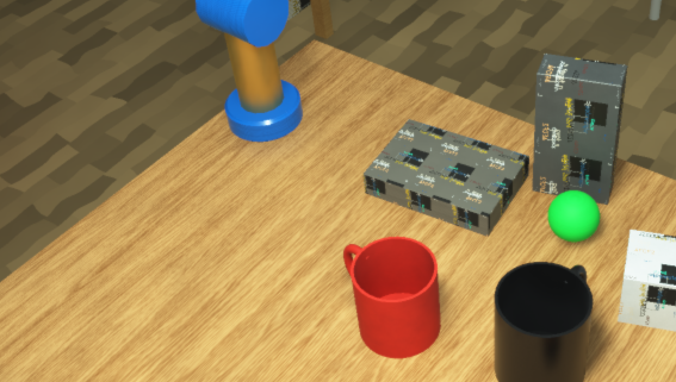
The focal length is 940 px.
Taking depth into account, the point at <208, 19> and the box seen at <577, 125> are 18.3 inches apart.
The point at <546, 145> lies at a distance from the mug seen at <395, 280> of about 9.4 inches.
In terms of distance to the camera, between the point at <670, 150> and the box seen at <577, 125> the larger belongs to the point at <670, 150>.
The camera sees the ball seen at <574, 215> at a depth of 40.4 inches.
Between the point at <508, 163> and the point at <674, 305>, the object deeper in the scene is the point at <508, 163>.
